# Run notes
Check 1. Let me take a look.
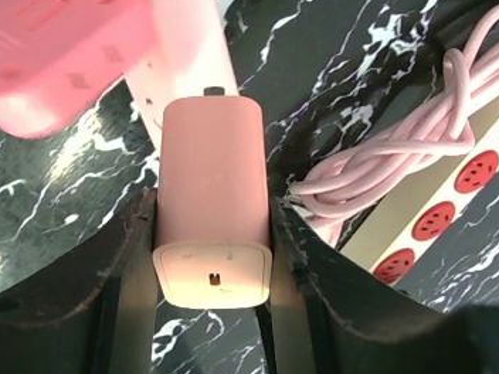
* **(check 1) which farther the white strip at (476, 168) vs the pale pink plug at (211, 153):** the white strip
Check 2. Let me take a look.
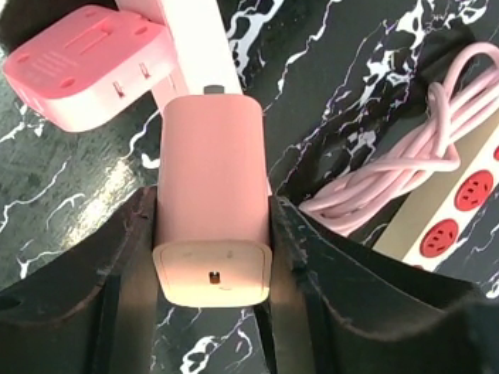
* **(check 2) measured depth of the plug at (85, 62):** 200 millimeters
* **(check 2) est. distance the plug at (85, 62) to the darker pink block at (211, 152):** 91 millimeters
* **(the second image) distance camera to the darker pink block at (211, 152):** 135 millimeters
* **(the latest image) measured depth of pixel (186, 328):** 402 millimeters
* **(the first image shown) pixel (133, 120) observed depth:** 254 millimeters
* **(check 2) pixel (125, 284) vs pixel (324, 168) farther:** pixel (324, 168)
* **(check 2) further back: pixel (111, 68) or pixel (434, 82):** pixel (434, 82)
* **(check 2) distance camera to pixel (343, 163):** 384 millimeters
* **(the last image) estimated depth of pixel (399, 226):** 435 millimeters
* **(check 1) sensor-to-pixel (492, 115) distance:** 348 millimeters
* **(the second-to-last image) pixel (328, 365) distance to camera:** 76 millimeters
